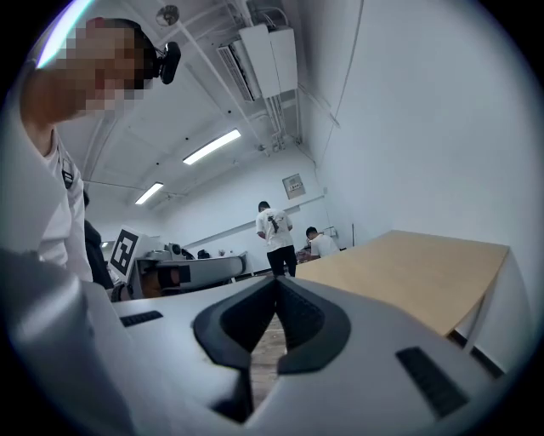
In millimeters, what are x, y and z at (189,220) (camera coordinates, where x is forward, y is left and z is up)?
(3977, 2980, -236)

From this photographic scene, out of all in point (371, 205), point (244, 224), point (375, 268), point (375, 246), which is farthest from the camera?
point (244, 224)

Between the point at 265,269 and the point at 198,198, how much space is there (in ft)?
10.283

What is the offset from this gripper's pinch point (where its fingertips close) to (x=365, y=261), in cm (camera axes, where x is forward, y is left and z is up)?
(61.4, -61.2, -26.5)

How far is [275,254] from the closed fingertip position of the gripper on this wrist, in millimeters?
1945

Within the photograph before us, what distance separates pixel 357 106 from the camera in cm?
82.5

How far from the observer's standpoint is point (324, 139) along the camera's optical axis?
1.898 m

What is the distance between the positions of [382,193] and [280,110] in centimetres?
232.0

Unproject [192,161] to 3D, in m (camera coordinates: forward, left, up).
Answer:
(2.192, 1.637, 1.056)

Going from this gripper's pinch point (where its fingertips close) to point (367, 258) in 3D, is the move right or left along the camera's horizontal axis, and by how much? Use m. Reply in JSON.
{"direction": "right", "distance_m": 0.654}

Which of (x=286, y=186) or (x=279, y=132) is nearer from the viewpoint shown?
(x=279, y=132)

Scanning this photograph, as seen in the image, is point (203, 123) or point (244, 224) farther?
point (244, 224)

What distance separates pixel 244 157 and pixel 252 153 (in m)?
0.242

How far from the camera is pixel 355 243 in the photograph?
2.159m

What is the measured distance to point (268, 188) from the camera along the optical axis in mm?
3453

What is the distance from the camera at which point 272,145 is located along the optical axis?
10.470ft

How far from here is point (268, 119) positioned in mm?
2447

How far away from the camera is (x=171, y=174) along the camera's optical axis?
3.075 m

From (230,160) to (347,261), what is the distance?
3663 mm

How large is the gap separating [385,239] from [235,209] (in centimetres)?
348.5

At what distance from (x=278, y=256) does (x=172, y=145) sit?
3303 millimetres

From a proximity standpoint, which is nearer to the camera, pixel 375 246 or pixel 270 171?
pixel 375 246

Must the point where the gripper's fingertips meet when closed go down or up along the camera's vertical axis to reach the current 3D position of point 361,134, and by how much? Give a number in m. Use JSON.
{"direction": "up", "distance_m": 0.829}

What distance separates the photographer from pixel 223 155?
3192 mm

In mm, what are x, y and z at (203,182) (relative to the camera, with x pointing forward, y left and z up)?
(3853, 2348, 1046)

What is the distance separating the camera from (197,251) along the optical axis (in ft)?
12.943

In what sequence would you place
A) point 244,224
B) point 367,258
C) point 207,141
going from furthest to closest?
point 244,224
point 207,141
point 367,258
